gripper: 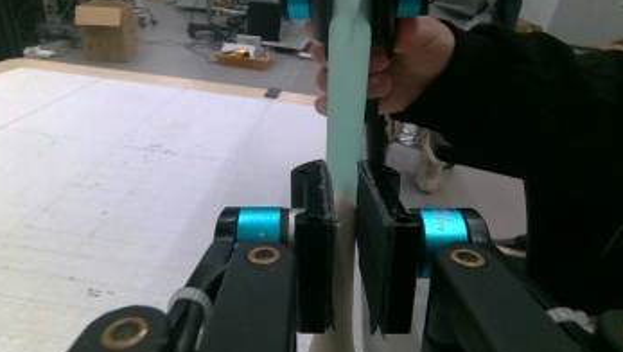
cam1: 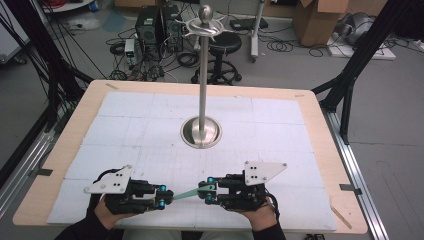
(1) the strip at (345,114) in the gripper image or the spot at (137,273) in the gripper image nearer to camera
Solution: strip at (345,114) in the gripper image
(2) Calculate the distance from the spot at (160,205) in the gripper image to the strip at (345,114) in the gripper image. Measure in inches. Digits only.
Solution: 9.7
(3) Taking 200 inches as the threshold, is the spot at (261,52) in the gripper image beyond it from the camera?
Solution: No.
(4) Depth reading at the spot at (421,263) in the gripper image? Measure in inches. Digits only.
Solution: 2.9
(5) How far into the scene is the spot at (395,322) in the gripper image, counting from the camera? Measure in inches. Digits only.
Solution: 3.1
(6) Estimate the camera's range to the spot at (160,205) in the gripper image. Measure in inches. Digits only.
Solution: 12.4
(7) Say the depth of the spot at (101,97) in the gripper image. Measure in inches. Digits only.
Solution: 19.5
